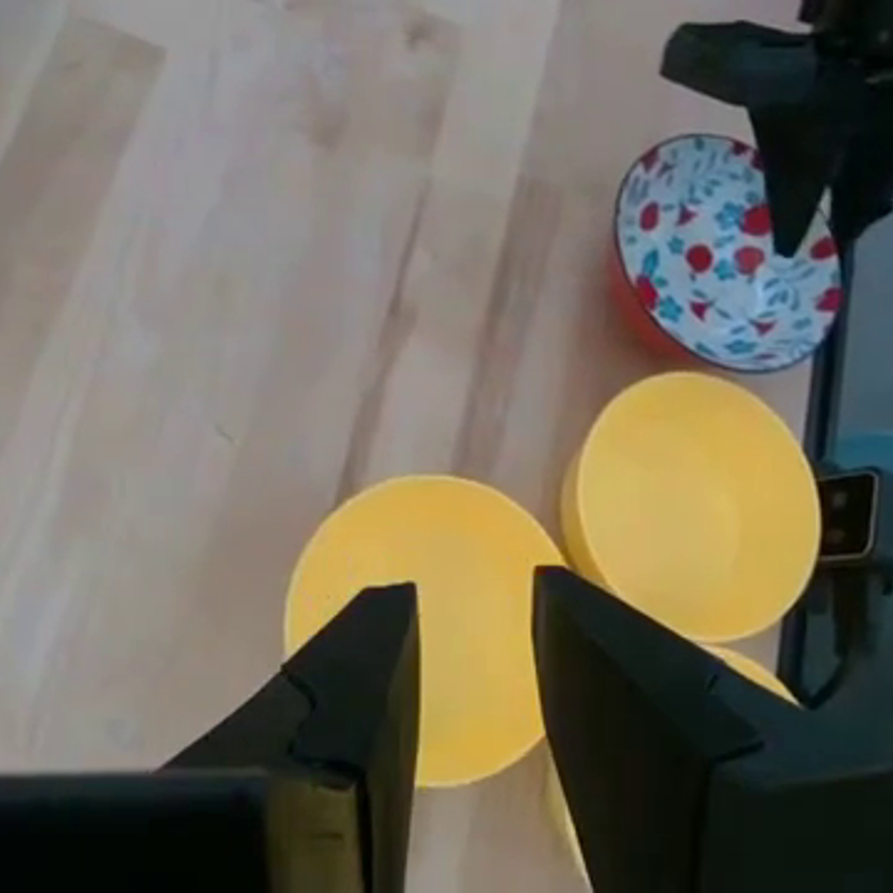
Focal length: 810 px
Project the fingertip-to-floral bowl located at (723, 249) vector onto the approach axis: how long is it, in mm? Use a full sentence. The forward offset of the floral bowl from the gripper's fingertips along the approach axis is 325 mm.
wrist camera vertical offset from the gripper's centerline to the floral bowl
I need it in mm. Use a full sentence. Aligning the fingers with the floral bowl, as seen in the wrist camera, takes a vertical move of 14 mm up.
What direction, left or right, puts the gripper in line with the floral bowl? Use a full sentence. Horizontally, the floral bowl is offset from the gripper to the right.
